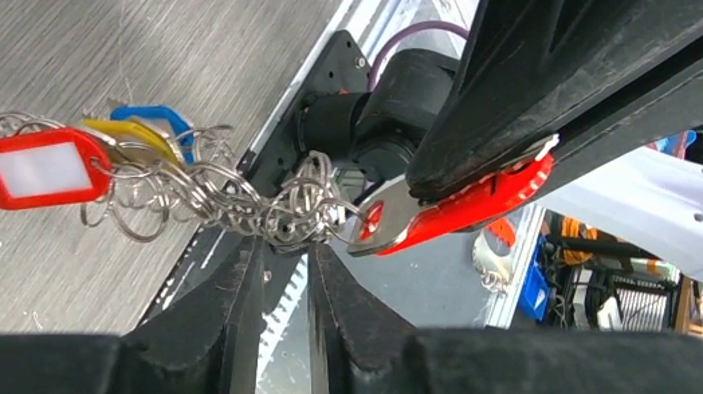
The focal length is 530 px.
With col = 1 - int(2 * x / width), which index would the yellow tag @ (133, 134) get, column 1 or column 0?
column 1
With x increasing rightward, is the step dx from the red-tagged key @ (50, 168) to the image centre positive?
yes
